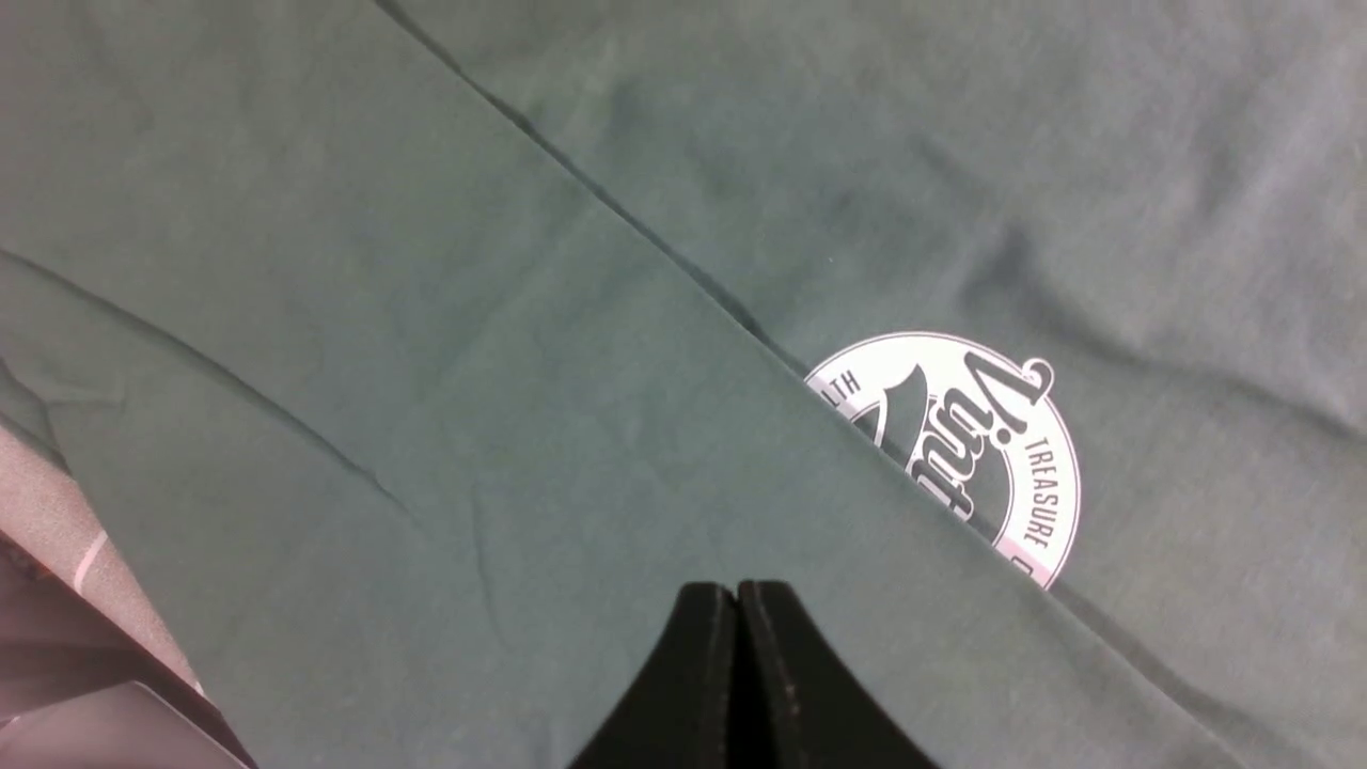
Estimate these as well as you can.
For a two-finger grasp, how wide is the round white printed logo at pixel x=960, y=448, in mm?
Approximately 44 millimetres
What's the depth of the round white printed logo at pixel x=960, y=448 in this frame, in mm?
Approximately 255 millimetres
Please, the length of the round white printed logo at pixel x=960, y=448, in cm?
Approximately 6.8 centimetres
